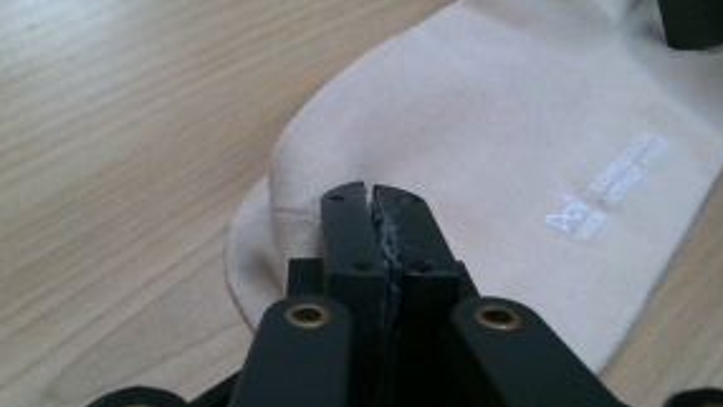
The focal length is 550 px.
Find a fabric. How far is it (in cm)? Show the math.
Location: (527, 112)
Edge pixels: (363, 58), (662, 265)
Apparent size = √((662 − 363)² + (265 − 58)²) = 364 px
True size ≈ 8.5 cm
Distance = focal length × true size ÷ apparent size = 550 × 8.5 ÷ 364 = 12.8 cm
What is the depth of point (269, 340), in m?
0.07
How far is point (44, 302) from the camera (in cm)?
10.8
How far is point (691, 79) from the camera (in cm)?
16.3
